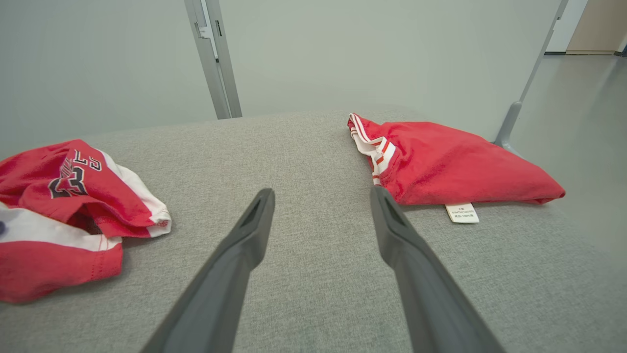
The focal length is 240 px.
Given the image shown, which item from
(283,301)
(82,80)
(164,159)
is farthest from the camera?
(82,80)

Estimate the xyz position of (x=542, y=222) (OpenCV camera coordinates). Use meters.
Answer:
(0.230, 0.047, 0.231)

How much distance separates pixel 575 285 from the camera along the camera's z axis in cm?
18.2

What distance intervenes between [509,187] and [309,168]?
8.40 inches

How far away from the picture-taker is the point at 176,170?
291 millimetres

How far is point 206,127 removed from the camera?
16.24 inches

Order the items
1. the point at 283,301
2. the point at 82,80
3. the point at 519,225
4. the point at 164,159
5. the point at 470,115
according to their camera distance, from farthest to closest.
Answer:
1. the point at 470,115
2. the point at 82,80
3. the point at 164,159
4. the point at 519,225
5. the point at 283,301

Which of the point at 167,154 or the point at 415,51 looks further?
the point at 415,51

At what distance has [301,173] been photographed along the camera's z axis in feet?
0.937

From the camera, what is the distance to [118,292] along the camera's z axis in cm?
17.6

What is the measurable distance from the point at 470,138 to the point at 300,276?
0.277m

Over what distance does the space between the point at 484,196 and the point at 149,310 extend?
30.7cm

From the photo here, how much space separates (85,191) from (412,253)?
0.257 meters

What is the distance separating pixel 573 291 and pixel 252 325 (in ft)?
0.816

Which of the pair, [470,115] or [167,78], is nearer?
[167,78]

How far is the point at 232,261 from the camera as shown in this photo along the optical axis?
7.2cm

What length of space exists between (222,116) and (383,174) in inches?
25.37

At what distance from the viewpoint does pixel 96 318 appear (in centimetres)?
16.2

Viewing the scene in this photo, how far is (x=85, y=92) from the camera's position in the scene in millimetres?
627

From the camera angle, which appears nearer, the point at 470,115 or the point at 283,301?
the point at 283,301

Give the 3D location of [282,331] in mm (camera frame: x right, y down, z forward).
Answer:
(-19, 105, 160)

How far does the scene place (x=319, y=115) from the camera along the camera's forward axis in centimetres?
44.1

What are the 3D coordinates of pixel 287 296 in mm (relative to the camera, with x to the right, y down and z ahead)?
(-18, 90, 176)
